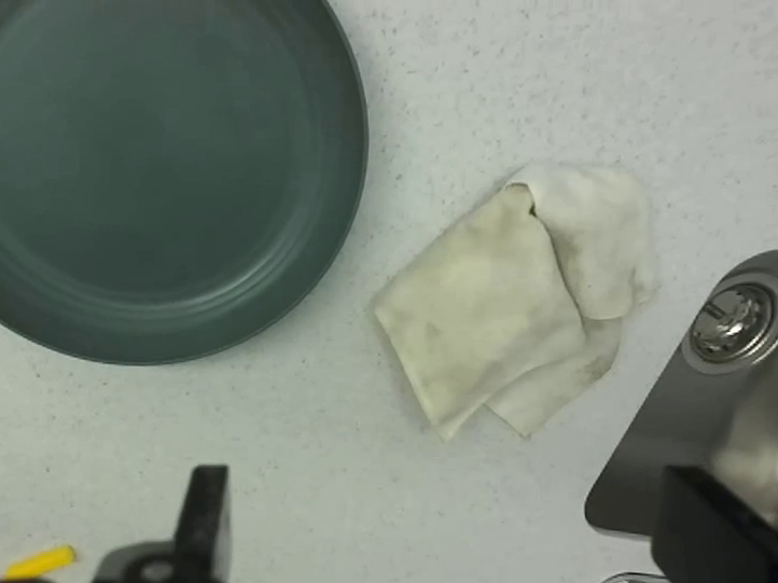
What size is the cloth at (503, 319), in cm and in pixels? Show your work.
Physical size ~ 18.9 cm
Edge pixels: (415, 393), (646, 202)
Size in the image = sqrt((646 - 415)**2 + (393 - 202)**2) = 300 px
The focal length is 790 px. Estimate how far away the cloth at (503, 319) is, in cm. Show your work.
Distance = focal length * physical size / size in the image = 790 * 18.9 / 300 = 49.8 cm
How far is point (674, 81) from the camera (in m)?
0.48
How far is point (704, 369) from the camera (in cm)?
61.6
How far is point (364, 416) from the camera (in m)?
0.58
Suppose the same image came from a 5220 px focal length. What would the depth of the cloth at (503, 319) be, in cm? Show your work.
Distance = focal length * physical size / size in the image = 5220 * 18.9 / 300 = 328.9 cm
